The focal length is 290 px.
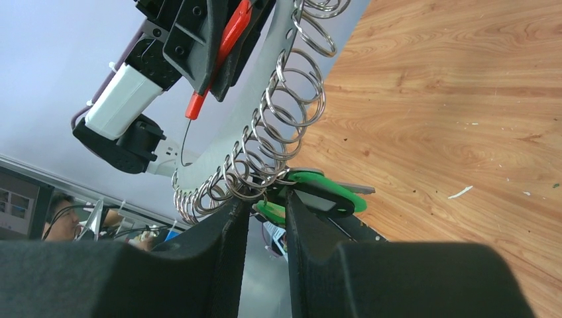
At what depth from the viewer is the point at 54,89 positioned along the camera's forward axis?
0.696 metres

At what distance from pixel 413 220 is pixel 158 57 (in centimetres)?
40.0

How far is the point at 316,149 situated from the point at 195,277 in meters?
0.690

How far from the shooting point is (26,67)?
669 millimetres

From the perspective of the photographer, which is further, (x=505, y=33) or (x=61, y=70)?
(x=61, y=70)

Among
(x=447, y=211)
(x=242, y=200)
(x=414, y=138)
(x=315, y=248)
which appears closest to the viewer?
(x=315, y=248)

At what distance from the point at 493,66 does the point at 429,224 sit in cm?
25.7

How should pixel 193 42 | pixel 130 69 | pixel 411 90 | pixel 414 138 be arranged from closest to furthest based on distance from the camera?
pixel 193 42, pixel 130 69, pixel 414 138, pixel 411 90

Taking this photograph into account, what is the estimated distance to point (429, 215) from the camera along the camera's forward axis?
0.400 meters

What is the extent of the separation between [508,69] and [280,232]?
526mm

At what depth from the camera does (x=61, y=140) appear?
28.61 inches

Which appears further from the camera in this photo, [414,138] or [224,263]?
[414,138]

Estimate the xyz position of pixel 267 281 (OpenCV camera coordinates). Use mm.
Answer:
(-25, 281, 642)

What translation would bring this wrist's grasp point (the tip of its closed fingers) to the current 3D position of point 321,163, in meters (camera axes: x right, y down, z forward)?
(0.109, -0.006, 0.533)

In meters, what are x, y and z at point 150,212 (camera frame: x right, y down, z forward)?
(-0.377, 0.163, 0.833)

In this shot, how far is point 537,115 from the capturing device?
34.4 cm

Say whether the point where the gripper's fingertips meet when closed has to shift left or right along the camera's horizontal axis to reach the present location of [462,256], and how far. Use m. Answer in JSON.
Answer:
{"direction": "right", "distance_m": 0.027}

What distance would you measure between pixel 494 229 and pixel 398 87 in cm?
33.7

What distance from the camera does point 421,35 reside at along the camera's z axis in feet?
1.932

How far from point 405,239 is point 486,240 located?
0.105 metres

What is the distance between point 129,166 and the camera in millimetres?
476

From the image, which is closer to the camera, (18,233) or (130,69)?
(130,69)

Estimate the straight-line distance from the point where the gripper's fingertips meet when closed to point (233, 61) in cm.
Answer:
7.7

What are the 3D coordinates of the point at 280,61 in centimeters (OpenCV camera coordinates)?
(0.1, -3.5, 10.3)

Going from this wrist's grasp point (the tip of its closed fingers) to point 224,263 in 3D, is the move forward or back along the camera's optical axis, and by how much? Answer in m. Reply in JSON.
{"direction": "back", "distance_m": 0.070}

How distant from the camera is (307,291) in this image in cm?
5.3

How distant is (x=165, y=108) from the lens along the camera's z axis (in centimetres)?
78.9
